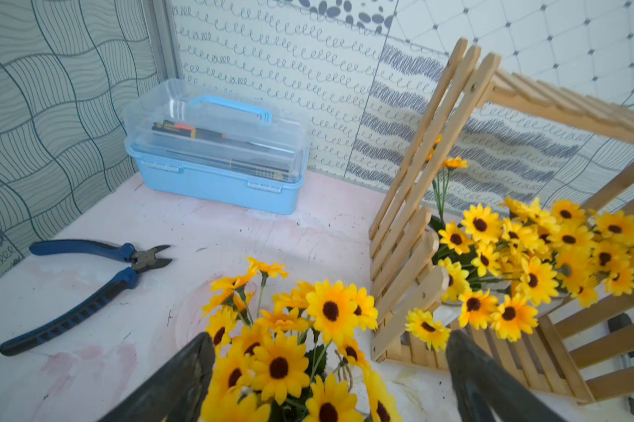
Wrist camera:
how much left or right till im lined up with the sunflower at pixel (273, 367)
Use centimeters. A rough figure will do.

3 cm left

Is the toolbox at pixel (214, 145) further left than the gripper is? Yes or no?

Yes

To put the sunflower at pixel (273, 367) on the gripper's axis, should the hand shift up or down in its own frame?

Down

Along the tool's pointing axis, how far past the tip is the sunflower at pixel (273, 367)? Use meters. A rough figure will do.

0.03 m

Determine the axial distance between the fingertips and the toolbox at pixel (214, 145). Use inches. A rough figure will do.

12 in

